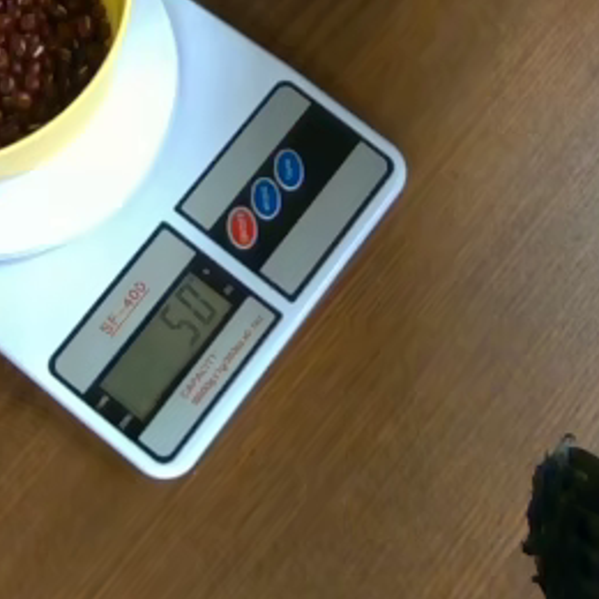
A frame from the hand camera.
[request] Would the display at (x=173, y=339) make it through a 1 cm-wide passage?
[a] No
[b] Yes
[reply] [a] No
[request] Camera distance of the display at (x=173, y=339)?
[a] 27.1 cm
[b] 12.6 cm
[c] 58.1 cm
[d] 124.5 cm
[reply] [a] 27.1 cm
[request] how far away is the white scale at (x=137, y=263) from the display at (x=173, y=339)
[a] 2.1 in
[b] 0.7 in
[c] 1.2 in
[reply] [c] 1.2 in
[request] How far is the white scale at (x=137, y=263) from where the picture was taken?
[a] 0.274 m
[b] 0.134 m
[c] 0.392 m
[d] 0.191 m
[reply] [a] 0.274 m
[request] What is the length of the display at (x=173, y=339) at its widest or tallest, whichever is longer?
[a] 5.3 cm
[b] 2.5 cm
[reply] [a] 5.3 cm
